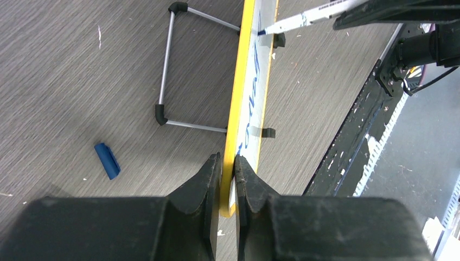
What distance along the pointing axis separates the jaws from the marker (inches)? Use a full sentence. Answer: Looking down the gripper's axis, the fingertips are behind the marker by 3.2 inches.
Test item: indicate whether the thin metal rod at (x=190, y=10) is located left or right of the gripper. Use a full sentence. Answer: To reach the thin metal rod at (x=190, y=10), the hand has to go left.
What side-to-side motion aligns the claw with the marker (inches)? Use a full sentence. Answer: The sideways correction needed to align the end effector with the marker is 2.7 inches right.
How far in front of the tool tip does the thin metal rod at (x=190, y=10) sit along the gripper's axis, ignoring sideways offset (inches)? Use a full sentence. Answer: Along where the gripper points, the separation between its tips and the thin metal rod at (x=190, y=10) is 9.2 inches.
